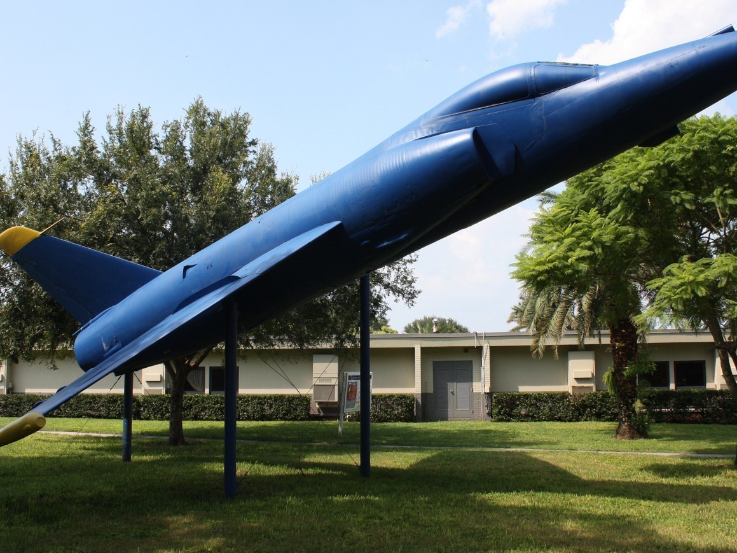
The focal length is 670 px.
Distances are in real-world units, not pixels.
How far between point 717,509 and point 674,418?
1879 cm

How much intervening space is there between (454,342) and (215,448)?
47.7 feet

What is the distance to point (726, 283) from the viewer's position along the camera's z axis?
11.4 m

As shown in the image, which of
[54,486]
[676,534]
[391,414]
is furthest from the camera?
[391,414]

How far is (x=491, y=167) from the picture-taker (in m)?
8.53

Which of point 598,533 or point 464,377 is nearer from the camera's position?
point 598,533

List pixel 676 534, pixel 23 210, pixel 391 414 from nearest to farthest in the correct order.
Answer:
1. pixel 676 534
2. pixel 23 210
3. pixel 391 414

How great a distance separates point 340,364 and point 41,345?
14343 mm

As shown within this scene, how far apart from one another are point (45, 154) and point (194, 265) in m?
9.31

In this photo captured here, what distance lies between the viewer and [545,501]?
32.2ft

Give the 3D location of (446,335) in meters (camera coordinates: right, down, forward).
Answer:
(3.48, 2.61, 29.83)

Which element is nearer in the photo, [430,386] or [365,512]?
[365,512]

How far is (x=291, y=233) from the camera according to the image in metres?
10.0

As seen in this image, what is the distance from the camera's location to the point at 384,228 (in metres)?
9.22

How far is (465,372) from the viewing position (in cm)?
3051

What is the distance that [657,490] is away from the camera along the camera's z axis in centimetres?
1088

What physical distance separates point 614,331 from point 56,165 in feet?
54.5

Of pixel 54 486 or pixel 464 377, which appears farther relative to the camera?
pixel 464 377

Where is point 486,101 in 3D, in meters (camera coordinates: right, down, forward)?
(1.55, -2.29, 8.68)

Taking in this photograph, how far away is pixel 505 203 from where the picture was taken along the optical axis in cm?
905

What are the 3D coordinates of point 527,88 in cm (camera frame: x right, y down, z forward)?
(203, -239, 841)

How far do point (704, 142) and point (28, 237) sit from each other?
12.6m

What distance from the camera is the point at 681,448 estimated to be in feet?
58.1
